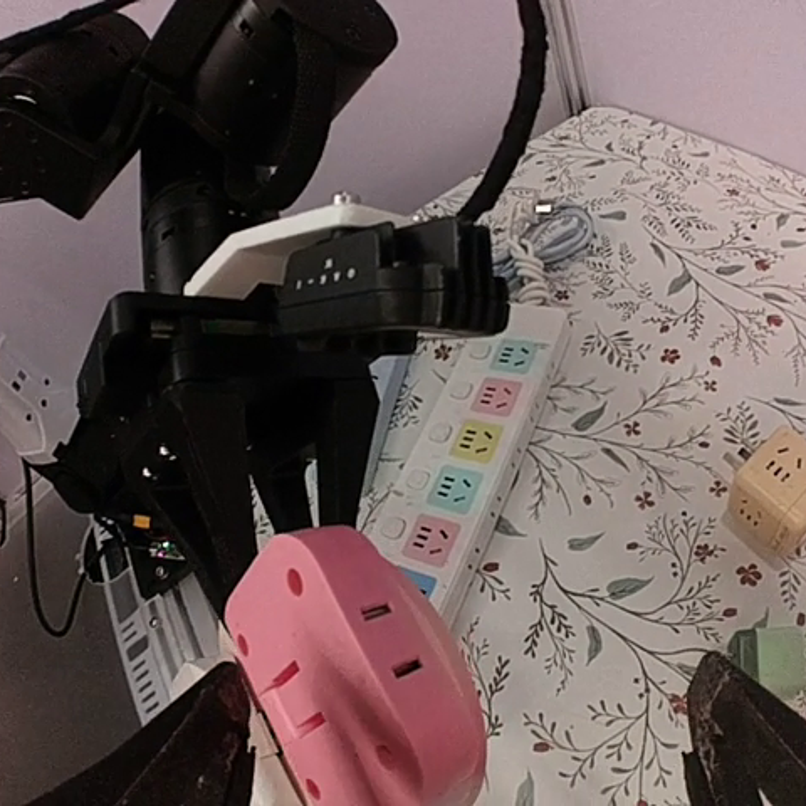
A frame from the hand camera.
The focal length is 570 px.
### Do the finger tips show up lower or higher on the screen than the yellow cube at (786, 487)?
Lower

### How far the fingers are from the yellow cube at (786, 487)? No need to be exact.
About 291 mm

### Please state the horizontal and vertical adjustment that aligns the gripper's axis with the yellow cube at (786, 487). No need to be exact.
198 mm right / 90 mm down

